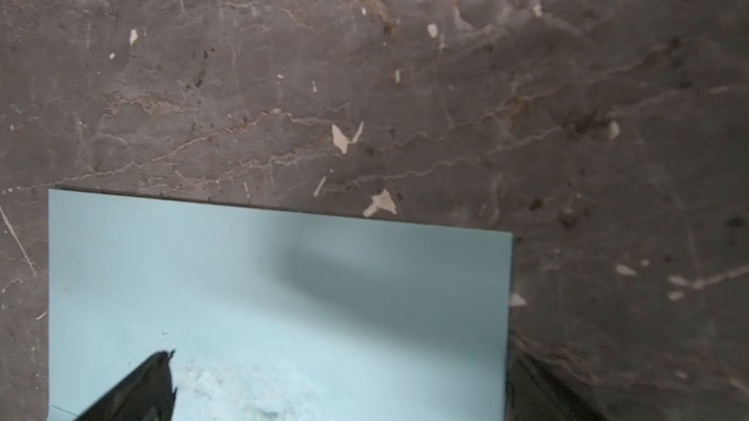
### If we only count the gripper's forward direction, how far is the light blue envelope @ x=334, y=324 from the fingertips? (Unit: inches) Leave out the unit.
0.9

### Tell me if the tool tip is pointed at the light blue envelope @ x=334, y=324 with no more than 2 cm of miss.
yes

